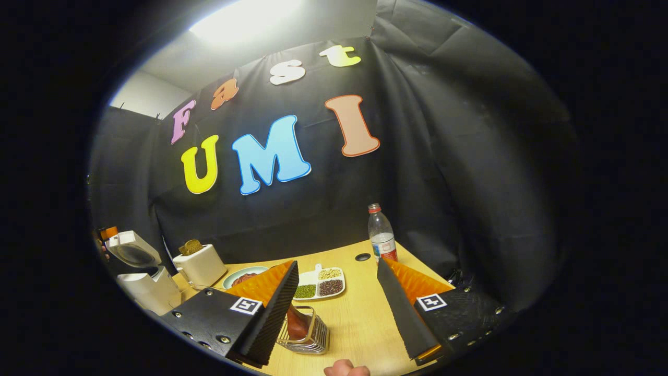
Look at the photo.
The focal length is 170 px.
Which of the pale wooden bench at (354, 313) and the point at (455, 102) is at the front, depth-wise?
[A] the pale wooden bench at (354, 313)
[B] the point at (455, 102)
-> A
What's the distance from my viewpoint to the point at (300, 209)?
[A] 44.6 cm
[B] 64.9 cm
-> B
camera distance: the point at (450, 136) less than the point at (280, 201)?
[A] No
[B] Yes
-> B
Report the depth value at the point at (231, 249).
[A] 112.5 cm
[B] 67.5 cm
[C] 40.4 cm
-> B
